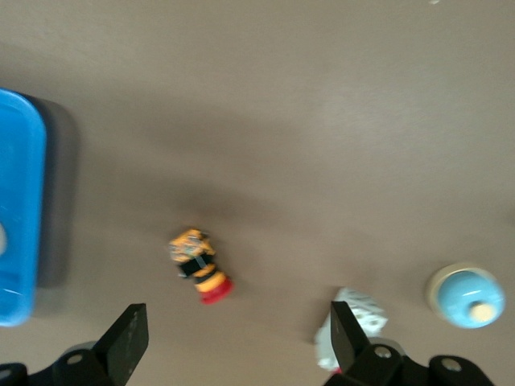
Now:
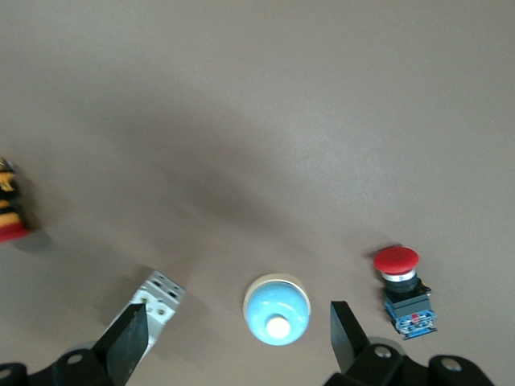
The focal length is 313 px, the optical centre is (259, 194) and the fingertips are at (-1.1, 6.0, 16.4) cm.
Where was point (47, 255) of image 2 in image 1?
[249, 297]
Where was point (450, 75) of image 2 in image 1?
out of view
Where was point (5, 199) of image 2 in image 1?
[211, 262]
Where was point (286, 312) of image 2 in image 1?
[482, 297]
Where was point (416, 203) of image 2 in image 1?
out of view
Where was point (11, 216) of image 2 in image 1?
[219, 275]
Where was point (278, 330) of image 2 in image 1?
[483, 314]
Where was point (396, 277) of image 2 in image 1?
out of view
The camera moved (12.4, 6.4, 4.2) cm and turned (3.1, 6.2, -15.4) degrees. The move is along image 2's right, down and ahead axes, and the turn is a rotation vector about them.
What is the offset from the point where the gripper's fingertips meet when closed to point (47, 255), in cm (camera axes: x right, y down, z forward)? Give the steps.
In image 1: (249, 297)
Lens distortion: small
Corrected for the turn = (249, 297) rotated by (-3.1, -6.2, 15.4) degrees = (184, 306)
Parallax in x = 184 - 47 = 137 px
Pixels from centre = 184 - 259 = -75 px
Depth = (focal length * move right - pixels from centre * move ahead) / parallax = (313 * 12.4 - (-75) * 4.2) / 137 = (3881.2 - (-315)) / 137 = 4196.2 / 137 = 30.6 cm
Right of the camera: about -21.0 cm
Down from the camera: about 6.1 cm
From the fingertips = (right, down, depth) - fingertips = (-21.0, 6.1, 30.6) - (-1.1, 6.0, 16.4) = (-19.9, 0.1, 14.2) cm
Between the fingers? no
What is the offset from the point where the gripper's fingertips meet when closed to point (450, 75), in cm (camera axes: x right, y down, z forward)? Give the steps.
In image 1: out of view, so can't triangulate
Depth: about 26.9 cm
Right of the camera: about 16.7 cm
Down from the camera: about -10.3 cm
From the fingertips = (right, down, depth) - fingertips = (16.7, -10.3, 26.9) - (-1.1, 6.0, 16.4) = (17.8, -16.3, 10.5) cm
Between the fingers? no
